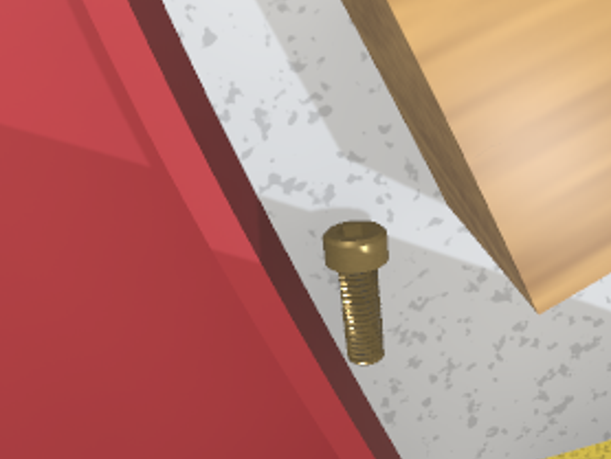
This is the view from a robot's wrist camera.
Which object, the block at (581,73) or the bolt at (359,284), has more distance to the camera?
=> bolt
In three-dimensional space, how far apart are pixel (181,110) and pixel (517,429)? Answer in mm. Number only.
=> 115
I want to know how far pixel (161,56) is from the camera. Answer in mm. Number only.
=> 92
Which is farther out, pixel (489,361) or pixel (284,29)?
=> pixel (489,361)
